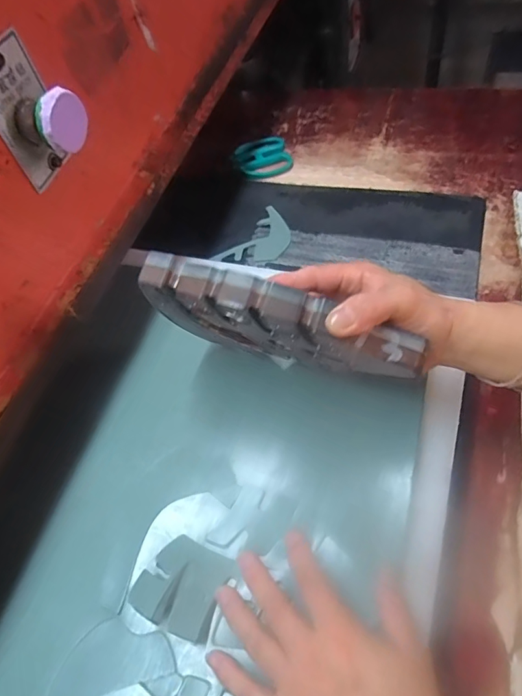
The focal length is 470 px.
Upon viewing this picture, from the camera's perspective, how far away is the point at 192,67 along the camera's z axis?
55.8cm

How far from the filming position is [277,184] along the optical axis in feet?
2.08

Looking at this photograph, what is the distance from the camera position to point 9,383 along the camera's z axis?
1.161 ft

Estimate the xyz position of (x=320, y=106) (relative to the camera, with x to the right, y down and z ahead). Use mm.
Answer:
(93, -376, 738)

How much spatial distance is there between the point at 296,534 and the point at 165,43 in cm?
48.9

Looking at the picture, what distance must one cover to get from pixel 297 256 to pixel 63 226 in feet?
0.84

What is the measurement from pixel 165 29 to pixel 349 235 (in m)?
0.29

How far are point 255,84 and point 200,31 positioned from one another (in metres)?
0.29

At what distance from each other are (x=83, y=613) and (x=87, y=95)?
40.1 cm

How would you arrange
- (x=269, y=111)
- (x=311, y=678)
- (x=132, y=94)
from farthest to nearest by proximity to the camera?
(x=269, y=111), (x=132, y=94), (x=311, y=678)

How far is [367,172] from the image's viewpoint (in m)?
0.62

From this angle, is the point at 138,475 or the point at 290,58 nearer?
the point at 138,475

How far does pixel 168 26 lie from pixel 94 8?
0.404ft

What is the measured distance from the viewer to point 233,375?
0.40m

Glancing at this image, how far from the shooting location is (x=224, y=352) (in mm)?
410

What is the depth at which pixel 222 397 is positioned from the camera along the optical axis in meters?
0.40

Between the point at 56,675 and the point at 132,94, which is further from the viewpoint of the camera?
the point at 132,94

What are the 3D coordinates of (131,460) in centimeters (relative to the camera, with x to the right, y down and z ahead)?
(-10.4, 9.1, 38.3)

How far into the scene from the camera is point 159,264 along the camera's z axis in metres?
0.30

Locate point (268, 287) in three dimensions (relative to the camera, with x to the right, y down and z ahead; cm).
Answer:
(0.5, -3.6, 28.5)

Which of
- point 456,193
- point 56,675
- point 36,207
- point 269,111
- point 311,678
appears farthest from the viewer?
point 269,111

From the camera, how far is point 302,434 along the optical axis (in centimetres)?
37.0
